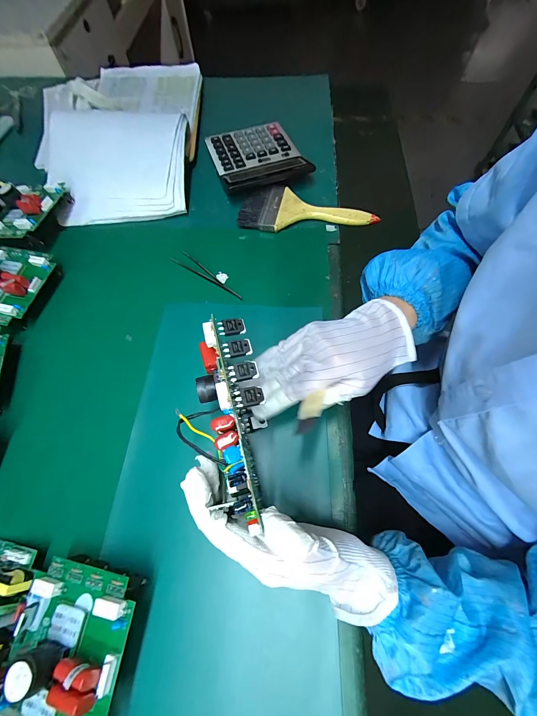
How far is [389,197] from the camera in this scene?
1148mm

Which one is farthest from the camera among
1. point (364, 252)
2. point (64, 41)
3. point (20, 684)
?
point (364, 252)

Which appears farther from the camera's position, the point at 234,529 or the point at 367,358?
the point at 367,358

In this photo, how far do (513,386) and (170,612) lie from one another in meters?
0.35

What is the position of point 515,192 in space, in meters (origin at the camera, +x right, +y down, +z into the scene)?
(0.216, -0.144, 0.249)

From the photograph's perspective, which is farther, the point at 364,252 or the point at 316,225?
the point at 364,252

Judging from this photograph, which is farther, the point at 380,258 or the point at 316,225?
the point at 316,225

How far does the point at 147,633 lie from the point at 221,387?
24.2 cm

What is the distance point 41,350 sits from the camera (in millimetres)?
430

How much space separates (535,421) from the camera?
7.56 inches

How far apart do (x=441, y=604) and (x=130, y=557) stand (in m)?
0.27

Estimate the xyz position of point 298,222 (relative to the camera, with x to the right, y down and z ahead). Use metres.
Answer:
(0.047, -0.212, 0.447)

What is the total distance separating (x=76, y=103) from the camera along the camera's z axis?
1.803 feet

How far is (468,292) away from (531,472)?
145 millimetres

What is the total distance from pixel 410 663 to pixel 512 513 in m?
0.17

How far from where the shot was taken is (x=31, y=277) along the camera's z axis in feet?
1.27

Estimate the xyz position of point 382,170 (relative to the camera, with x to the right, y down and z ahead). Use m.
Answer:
(0.429, -0.709, 1.078)

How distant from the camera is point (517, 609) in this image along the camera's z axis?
0.21 meters

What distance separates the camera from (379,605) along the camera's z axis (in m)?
0.21

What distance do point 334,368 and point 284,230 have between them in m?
0.28

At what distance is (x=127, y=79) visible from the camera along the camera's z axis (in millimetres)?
620

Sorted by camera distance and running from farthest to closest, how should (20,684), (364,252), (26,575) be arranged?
(364,252) > (26,575) > (20,684)

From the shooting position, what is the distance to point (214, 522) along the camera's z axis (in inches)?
7.98
